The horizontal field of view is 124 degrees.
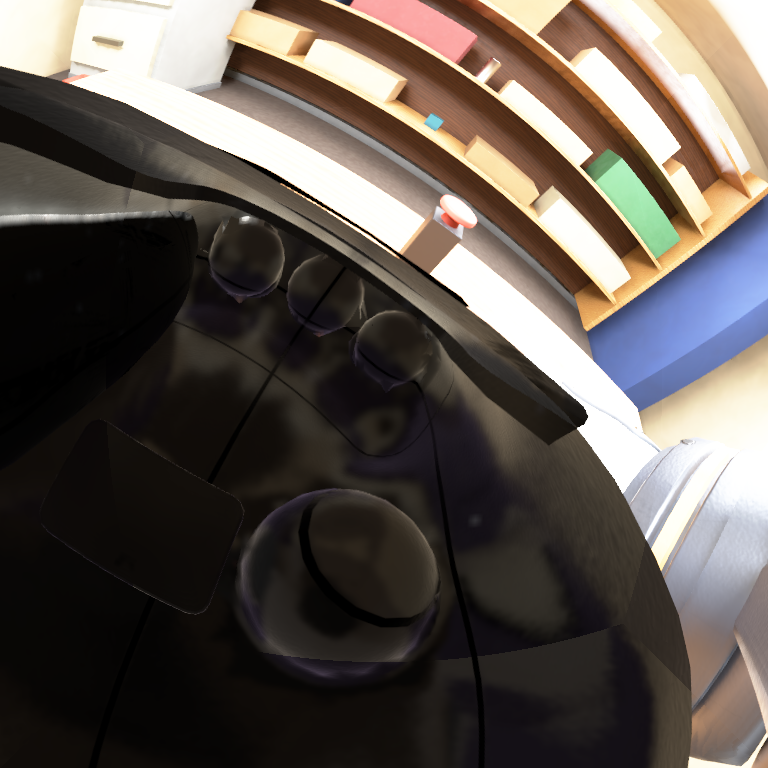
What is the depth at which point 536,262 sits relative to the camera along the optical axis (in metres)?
3.361

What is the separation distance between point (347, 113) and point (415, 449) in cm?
356.2

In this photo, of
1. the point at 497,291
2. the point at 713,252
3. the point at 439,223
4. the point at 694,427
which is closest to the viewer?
the point at 439,223

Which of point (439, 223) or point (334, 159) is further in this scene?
point (334, 159)

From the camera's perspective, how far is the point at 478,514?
4.2cm

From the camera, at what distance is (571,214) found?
239.7 centimetres

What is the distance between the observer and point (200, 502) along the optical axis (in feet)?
0.108

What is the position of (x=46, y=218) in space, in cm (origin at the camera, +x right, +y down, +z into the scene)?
(-3.2, -1.6, 2.0)

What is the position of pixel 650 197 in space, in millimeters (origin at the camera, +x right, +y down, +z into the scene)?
(2165, -1515, 2019)

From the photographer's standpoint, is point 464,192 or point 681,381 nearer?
point 681,381

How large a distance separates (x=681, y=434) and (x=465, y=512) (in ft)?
13.589

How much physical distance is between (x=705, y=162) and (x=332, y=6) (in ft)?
11.910

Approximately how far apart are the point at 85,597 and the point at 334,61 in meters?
3.086

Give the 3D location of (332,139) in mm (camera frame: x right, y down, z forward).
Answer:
(-446, -2119, 2543)

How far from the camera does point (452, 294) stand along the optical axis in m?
0.020

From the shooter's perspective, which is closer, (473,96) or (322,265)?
(322,265)

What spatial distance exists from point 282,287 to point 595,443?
83 millimetres

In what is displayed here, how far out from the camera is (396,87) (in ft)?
6.713

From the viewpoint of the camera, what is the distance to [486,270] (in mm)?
774

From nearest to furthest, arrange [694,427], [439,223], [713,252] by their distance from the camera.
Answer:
[439,223], [713,252], [694,427]

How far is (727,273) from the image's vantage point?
6.334 ft

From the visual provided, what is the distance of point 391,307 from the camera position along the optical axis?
8.6 centimetres

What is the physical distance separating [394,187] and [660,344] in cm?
268.3
